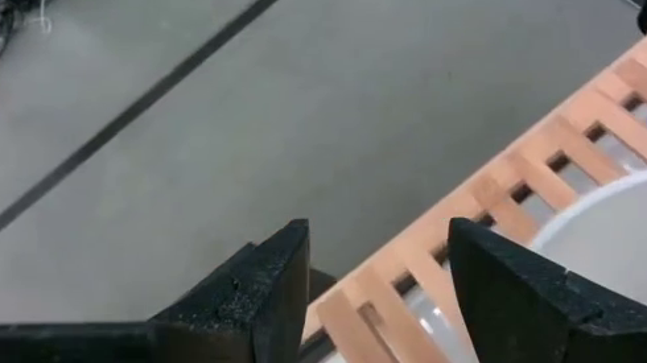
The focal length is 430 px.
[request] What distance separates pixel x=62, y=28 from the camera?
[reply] ~1.88m.
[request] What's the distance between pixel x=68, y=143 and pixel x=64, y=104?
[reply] ~0.19m.
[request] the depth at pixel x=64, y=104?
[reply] ~1.73m.
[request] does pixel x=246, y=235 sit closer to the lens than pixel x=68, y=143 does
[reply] Yep.
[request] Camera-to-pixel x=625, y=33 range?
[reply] ~1.15m.
